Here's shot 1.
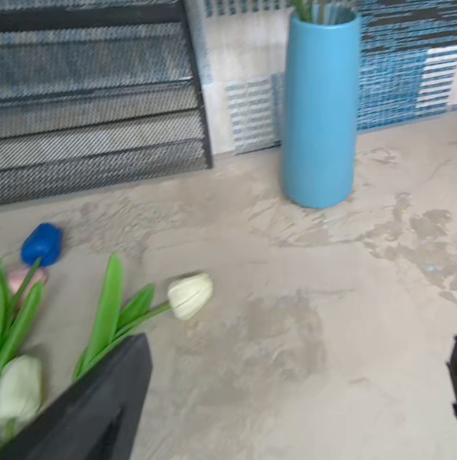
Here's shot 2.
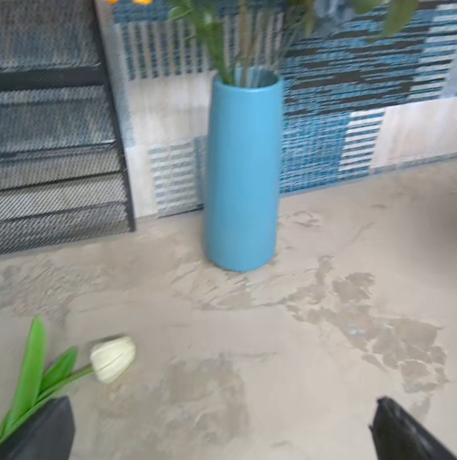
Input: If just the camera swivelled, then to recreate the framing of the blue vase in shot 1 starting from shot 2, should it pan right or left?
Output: left
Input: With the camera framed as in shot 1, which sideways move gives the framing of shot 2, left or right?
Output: right
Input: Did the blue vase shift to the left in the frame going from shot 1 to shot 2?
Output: yes
